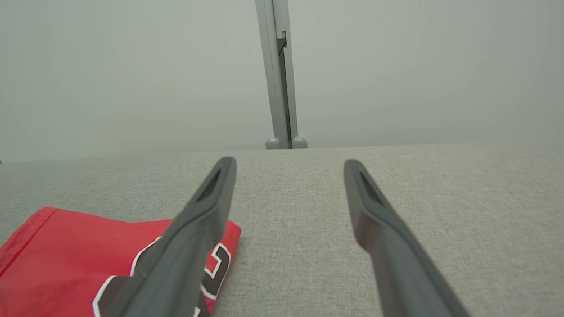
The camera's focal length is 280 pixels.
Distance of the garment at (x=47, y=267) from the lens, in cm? Approximately 21.3 cm
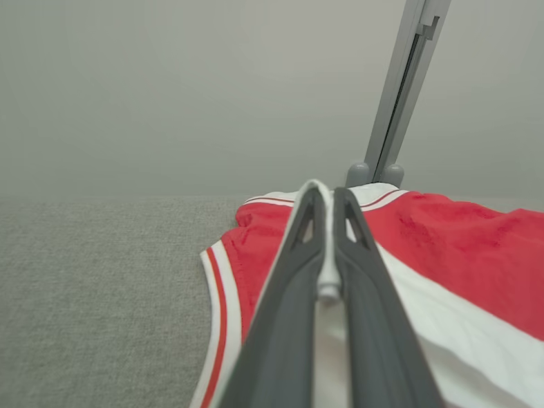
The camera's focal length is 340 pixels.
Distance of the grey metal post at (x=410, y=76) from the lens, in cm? Approximately 51.6 cm
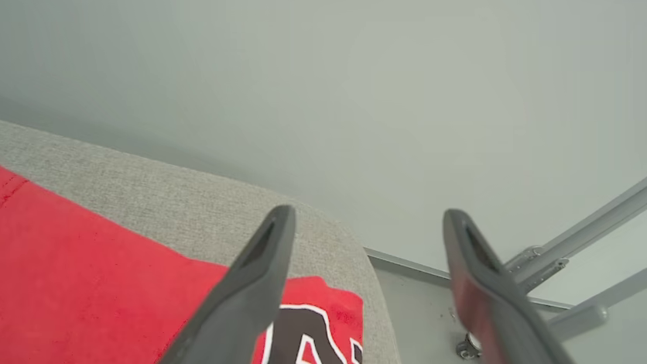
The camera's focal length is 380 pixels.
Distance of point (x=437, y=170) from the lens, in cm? Approximately 63.2 cm
